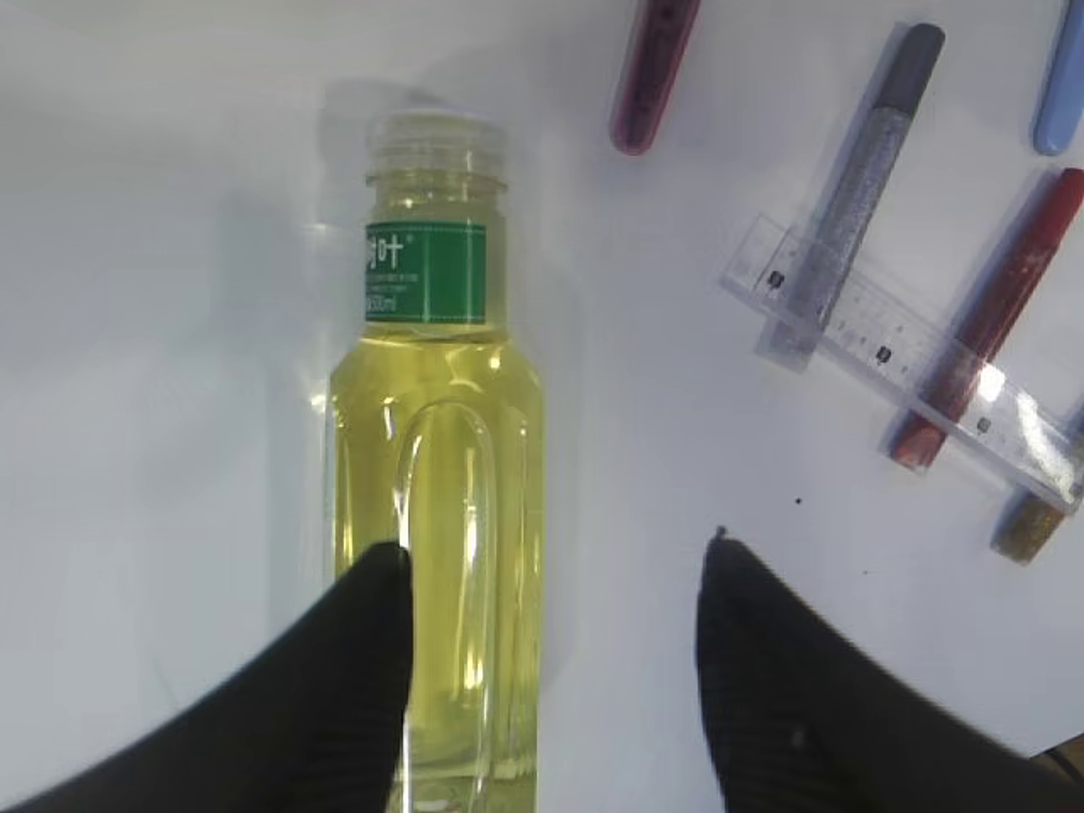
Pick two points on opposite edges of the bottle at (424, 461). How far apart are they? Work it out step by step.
Physical size ≈ 6.4 cm
Edge pixels: (329, 461), (544, 461)
Size in the image = 544 − 329 = 215 px
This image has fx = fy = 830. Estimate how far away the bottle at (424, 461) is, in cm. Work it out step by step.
Depth = focal length × physical size / size in the image = 830 × 6.4 / 215 = 24.7 cm
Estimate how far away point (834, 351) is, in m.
0.306
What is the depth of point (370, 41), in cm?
26.2
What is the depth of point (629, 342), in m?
0.290
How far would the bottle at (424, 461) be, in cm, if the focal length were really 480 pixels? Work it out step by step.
Depth = focal length × physical size / size in the image = 480 × 6.4 / 215 = 14.3 cm
